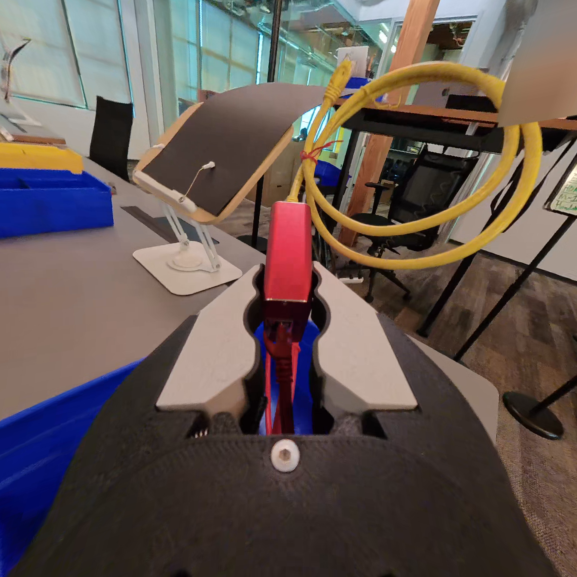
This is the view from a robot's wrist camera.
- Less than 20 centimeters between the lens and point column 170, row 199? Yes or no?
- no
- How far does point column 150, row 359 lie from the point of view of this shot? Measure in cm.
- approximately 7 centimeters
- What distance is point column 514, row 227 from the camera at? Measure in cm.
- approximately 332 centimeters
